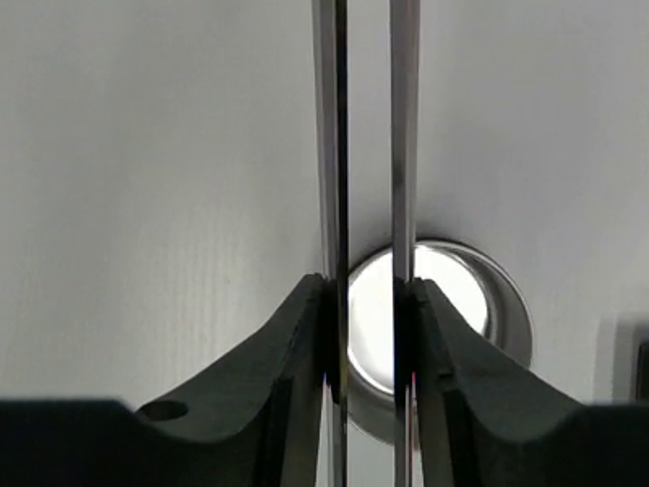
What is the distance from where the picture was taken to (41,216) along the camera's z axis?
40.8 centimetres

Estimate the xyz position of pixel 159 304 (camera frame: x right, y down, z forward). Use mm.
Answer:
(-102, 38, 411)

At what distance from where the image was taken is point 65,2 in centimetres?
39.6

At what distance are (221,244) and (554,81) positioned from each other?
23.6 centimetres

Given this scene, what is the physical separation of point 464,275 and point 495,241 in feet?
0.10

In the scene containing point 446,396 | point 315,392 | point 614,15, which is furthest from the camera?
point 614,15

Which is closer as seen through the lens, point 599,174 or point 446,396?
point 446,396

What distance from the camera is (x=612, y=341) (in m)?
0.40

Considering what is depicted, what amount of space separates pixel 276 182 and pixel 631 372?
0.26m

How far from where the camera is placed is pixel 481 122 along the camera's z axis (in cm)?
39.4

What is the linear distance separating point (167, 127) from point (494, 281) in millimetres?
226

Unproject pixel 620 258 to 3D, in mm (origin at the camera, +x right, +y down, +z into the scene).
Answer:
(194, 10, 399)

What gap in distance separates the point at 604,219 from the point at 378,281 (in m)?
0.15

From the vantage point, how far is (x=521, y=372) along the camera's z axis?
89 millimetres

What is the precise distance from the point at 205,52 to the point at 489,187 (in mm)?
198

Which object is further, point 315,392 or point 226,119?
point 226,119

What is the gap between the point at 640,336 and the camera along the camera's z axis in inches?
15.87

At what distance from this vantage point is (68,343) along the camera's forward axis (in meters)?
0.41

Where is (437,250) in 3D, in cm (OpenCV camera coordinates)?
(7.2, 0.4, 39.5)

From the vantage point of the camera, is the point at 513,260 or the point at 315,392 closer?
the point at 315,392

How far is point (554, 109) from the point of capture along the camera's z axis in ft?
1.28

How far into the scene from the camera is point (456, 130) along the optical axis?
0.40m

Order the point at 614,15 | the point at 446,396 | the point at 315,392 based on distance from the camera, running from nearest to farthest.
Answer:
the point at 446,396 → the point at 315,392 → the point at 614,15
